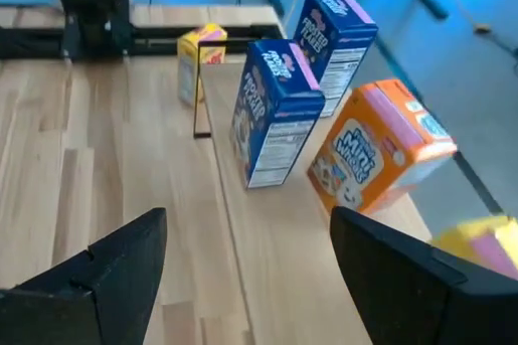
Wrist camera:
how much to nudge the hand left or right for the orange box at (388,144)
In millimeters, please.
108mm to the right
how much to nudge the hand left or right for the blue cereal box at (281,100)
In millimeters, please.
31mm to the right
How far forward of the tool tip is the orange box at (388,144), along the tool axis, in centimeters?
About 12.6cm
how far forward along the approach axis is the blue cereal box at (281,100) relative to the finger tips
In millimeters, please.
About 134mm
